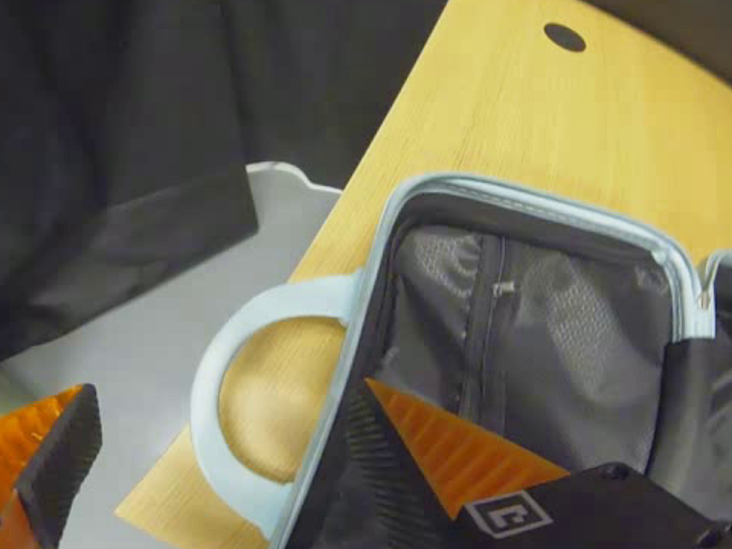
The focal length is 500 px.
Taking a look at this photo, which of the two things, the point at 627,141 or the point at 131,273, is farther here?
the point at 131,273

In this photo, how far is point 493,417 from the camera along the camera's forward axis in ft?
0.82

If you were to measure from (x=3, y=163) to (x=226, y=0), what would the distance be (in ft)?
1.41

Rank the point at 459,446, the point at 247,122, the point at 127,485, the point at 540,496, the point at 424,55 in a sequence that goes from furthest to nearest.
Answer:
the point at 247,122, the point at 127,485, the point at 424,55, the point at 459,446, the point at 540,496

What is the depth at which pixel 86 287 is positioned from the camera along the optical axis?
0.79 meters

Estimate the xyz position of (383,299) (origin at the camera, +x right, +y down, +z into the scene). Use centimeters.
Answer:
(0.9, 1.5, 25.4)

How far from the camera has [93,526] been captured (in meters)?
0.70

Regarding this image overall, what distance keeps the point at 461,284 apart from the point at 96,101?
1.759ft

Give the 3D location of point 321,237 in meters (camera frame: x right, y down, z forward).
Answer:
(-0.029, -0.028, 0.318)

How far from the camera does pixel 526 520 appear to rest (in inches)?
3.06

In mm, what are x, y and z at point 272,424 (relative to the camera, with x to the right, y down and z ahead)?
(-47, 96, 258)

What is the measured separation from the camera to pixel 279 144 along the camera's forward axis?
0.98 meters

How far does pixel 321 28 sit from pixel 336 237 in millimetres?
547

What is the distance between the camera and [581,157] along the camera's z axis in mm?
401

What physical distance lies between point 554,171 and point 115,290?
2.607 feet

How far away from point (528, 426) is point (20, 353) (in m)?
0.95

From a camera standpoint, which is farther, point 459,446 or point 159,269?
point 159,269

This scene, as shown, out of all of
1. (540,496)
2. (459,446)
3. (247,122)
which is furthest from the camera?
(247,122)

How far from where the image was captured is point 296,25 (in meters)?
0.68

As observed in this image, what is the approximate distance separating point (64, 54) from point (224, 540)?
0.56 metres

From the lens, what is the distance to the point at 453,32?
1.461 feet

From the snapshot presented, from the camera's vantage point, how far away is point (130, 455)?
778mm

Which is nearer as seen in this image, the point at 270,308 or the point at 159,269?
the point at 270,308
